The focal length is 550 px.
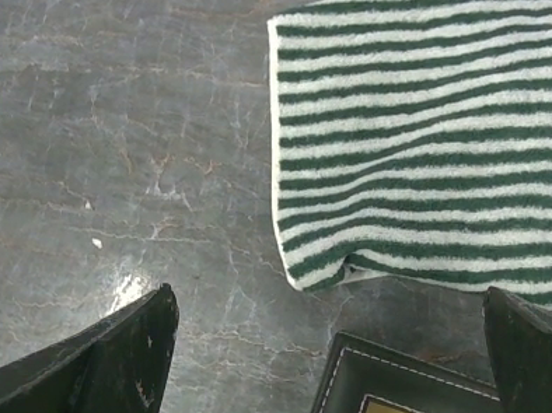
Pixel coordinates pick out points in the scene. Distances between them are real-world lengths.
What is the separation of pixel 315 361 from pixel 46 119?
0.833ft

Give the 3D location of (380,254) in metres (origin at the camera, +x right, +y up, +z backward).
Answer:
(0.062, -0.028, -0.322)

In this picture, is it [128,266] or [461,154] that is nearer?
[461,154]

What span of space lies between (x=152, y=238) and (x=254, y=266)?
7.3cm

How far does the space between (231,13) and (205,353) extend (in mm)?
245

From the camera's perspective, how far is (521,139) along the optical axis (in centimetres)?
34.5

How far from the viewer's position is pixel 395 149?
36.2 centimetres

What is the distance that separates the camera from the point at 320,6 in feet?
1.287

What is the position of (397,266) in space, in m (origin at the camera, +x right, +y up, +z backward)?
(0.073, -0.036, -0.322)

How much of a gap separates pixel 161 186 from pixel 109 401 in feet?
0.950

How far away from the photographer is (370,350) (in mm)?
279

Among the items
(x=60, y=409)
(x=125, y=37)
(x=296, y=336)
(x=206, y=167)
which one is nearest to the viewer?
(x=60, y=409)

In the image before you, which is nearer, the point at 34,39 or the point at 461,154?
the point at 461,154

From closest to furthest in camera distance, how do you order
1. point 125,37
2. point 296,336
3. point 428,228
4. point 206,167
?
point 428,228 → point 296,336 → point 206,167 → point 125,37

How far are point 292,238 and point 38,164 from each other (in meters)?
0.190

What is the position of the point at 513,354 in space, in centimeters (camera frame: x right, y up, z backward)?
(5.5, -3.4, -12.0)

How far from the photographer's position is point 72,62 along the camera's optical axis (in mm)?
417

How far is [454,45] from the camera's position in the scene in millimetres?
380

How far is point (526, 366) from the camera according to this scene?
0.112 meters

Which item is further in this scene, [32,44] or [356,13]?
[32,44]

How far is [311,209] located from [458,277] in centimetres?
10.3

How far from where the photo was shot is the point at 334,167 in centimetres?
37.2

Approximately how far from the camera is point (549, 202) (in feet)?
1.090
